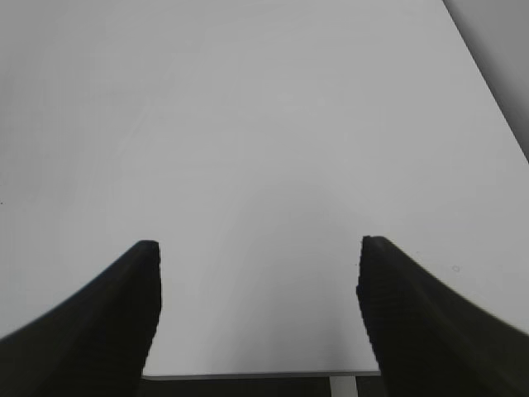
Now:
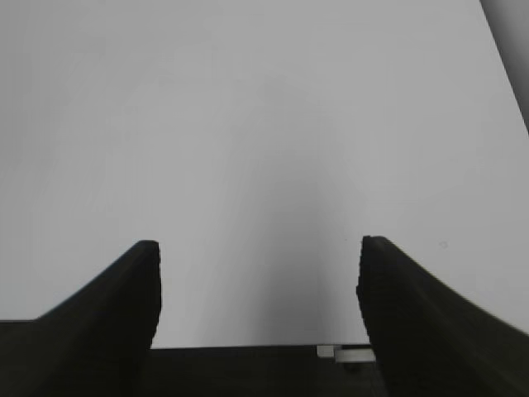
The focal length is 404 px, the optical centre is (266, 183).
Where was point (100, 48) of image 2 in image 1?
[115, 99]
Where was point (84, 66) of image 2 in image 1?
[100, 114]
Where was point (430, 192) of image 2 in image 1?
[429, 216]
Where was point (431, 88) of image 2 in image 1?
[422, 127]
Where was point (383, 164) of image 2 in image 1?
[381, 192]
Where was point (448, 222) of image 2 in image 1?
[450, 244]
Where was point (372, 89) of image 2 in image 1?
[366, 129]
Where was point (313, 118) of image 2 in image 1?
[312, 154]
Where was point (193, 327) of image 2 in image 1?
[197, 351]
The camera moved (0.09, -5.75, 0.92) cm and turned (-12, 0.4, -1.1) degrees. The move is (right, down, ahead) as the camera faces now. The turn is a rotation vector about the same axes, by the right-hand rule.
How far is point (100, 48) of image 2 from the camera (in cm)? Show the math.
Same point in image 1: (115, 99)
Lens distortion: small
Corrected for the turn = (115, 99) rotated by (12, -0.4, 1.1) degrees = (104, 2)
Disparity in y = 2 - 48 = -46 px
Pixels from centre = 2 - 183 = -181 px
Depth = (focal length * move down - pixels from centre * move ahead) / disparity = (404 * (-5.75) - (-181) * 0.92) / (-46) = (-2323 - (-166.52)) / (-46) = -2156.48 / (-46) = 46.9 cm
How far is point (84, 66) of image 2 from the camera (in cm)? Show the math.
Same point in image 1: (100, 114)
Lens distortion: small
Corrected for the turn = (100, 114) rotated by (12, -0.4, 1.1) degrees = (89, 18)
Disparity in y = 18 - 66 = -48 px
Pixels from centre = 18 - 183 = -165 px
Depth = (focal length * move down - pixels from centre * move ahead) / disparity = (404 * (-5.75) - (-165) * 0.92) / (-48) = (-2323 - (-151.8)) / (-48) = -2171.2 / (-48) = 45.2 cm
